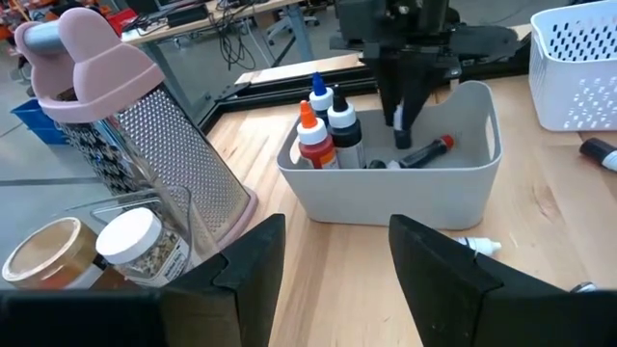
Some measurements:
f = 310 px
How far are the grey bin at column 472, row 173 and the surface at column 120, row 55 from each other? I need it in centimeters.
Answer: 28.4 centimeters.
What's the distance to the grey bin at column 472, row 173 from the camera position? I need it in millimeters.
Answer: 228 millimeters.
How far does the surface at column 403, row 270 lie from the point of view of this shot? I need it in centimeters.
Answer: 9.3 centimeters.
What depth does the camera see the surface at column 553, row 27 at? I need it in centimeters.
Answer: 38.3 centimeters.
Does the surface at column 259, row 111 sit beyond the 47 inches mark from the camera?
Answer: No.
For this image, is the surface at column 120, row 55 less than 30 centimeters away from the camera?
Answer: Yes.
